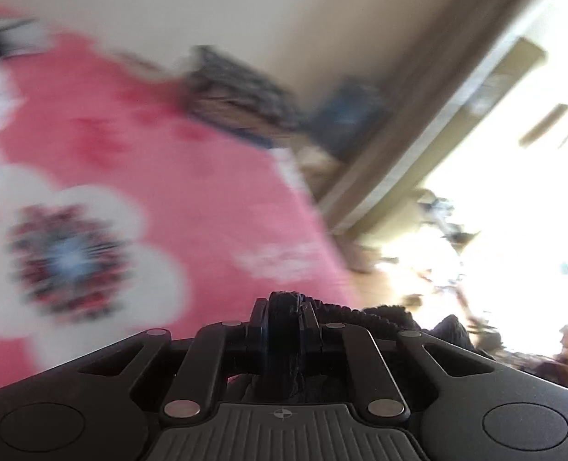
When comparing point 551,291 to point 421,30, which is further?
point 551,291

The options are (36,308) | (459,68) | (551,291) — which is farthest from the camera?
(551,291)

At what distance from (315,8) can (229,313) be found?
1439mm

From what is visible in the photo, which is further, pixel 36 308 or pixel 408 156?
pixel 408 156

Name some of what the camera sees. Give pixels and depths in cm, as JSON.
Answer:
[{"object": "bright doorway", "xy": [536, 156], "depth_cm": 181.1}]

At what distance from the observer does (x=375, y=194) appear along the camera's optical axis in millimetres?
1686

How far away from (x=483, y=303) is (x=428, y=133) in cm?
171.8

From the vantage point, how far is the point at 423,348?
82 millimetres

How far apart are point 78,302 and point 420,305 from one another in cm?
207.8

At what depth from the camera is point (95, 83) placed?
490mm

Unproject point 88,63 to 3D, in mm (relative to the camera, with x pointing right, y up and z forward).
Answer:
(-366, 313, 515)

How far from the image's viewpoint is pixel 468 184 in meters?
1.92

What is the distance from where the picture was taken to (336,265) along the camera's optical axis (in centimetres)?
60.5

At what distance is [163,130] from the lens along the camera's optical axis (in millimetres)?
539

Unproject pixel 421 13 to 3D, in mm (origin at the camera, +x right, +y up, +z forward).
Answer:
(702, 1106, 1394)

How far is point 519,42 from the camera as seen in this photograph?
1404mm

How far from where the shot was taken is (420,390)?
0.07m

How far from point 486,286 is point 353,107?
6.504ft
